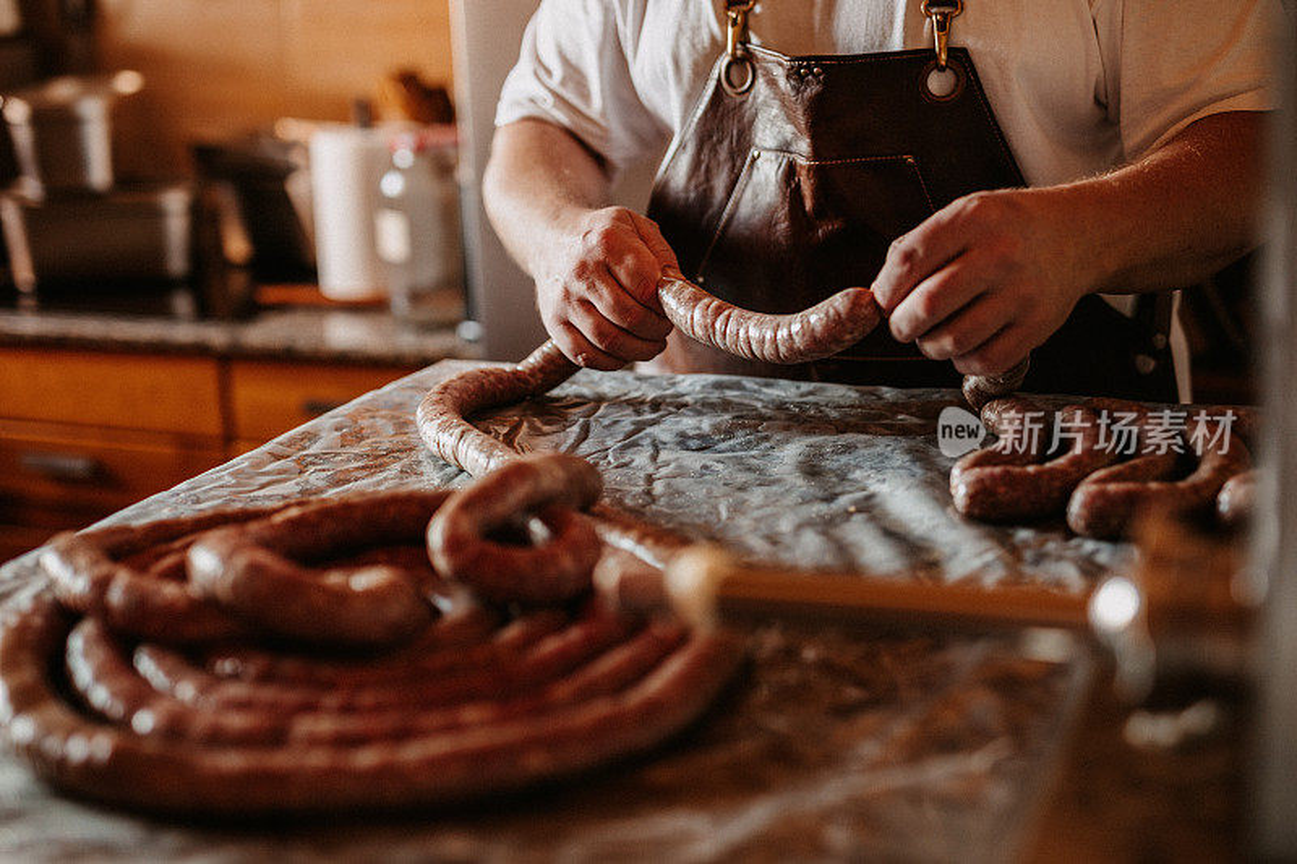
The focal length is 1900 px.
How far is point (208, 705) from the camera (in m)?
0.768
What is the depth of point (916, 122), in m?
1.187
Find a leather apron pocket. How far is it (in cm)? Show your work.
Location: (813, 232)
Edge pixels: (693, 274), (929, 196)
Size in the image = sqrt((929 - 693)^2 + (274 - 196)^2) = 249 px
Real size: about 16.0 cm
Distance = focal length * real size / size in the image = 1900 * 16.0 / 249 = 122.1 cm
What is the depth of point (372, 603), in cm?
80.2
